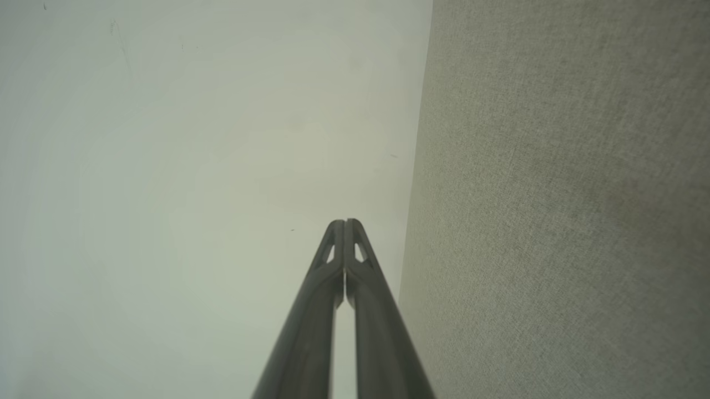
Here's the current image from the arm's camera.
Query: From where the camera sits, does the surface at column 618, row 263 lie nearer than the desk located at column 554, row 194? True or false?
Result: true
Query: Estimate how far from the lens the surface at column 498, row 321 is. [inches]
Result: I'd say 8.4in.
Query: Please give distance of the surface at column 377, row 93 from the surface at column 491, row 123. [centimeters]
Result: Around 31.1cm.
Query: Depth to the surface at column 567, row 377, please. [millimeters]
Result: 154mm from the camera.
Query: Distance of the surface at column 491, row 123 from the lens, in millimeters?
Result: Its depth is about 211mm.
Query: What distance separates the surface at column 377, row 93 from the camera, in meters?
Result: Estimated at 0.476m.
